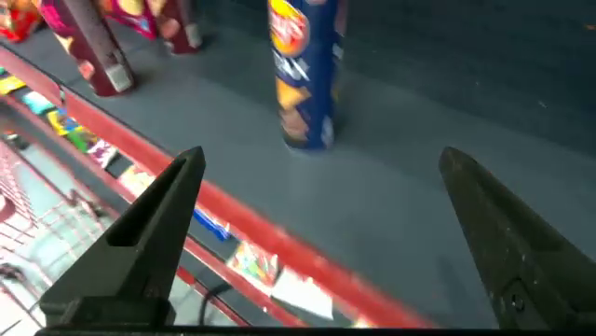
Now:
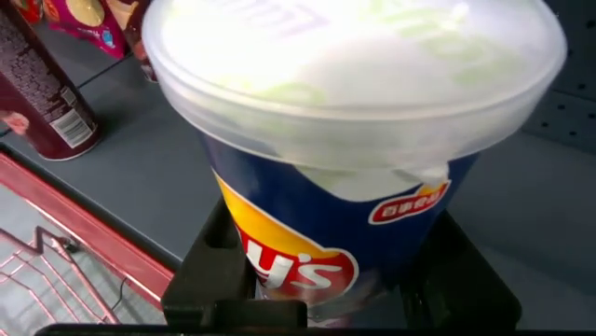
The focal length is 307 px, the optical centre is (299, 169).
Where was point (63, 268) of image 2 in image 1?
[92, 226]
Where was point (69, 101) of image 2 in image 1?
[118, 58]
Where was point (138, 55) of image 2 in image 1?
[164, 34]
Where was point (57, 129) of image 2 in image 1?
[109, 75]
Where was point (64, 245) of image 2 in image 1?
[93, 208]
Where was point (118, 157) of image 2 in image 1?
[145, 99]
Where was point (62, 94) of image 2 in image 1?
[115, 53]
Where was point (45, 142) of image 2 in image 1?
[100, 84]
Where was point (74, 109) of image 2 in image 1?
[121, 64]
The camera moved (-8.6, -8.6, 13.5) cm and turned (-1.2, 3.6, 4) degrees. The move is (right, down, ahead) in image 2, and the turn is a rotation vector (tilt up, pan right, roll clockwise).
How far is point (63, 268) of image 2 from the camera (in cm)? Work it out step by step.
In image 1: (92, 226)
Lens distortion: small
Corrected for the turn = (92, 226) rotated by (1.2, -3.6, -4) degrees = (68, 237)
Parallax in y = 237 - 268 = -31 px
Pixels from centre = 237 - 169 = 68 px
Depth = (focal length * move down - pixels from centre * move ahead) / parallax = (307 * (-8.6) - 68 * 13.5) / (-31) = (-2640.2 - 918) / (-31) = -3558.2 / (-31) = 114.8 cm
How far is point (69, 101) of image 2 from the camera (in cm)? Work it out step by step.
In image 1: (118, 58)
Lens distortion: small
Corrected for the turn = (118, 58) rotated by (1.2, -3.6, -4) degrees = (81, 60)
Parallax in y = 60 - 101 = -41 px
Pixels from centre = 60 - 169 = -109 px
Depth = (focal length * move down - pixels from centre * move ahead) / parallax = (307 * (-8.6) - (-109) * 13.5) / (-41) = (-2640.2 - (-1471.5)) / (-41) = -1168.7 / (-41) = 28.5 cm
